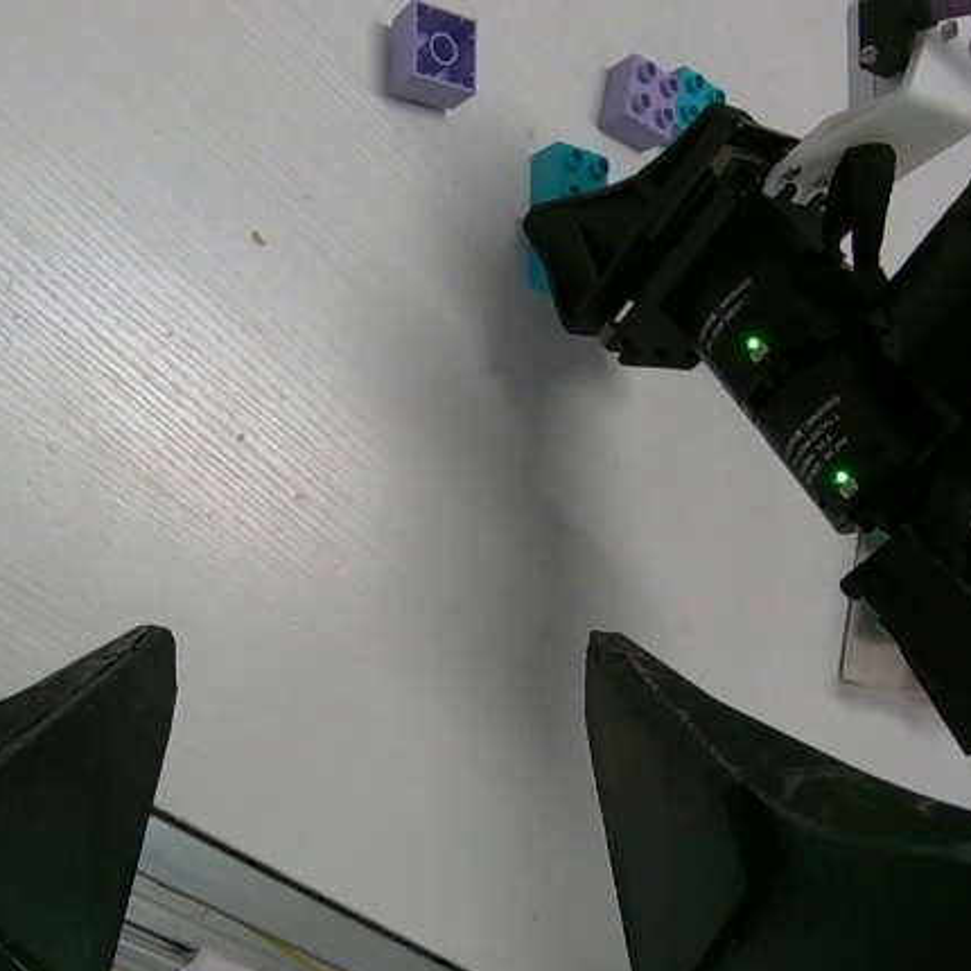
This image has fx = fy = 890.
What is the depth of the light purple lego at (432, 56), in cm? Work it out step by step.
Real size ~ 3.7 cm
Edges: (389, 54), (474, 58)
Size in pixels = sqrt((474 - 389)**2 + (58 - 54)**2) = 85 px
Distance = focal length * real size / size in pixels = 890 * 3.7 / 85 = 38.7 cm
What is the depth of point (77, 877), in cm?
10.8
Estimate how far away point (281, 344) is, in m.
0.361
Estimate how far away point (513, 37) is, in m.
0.412
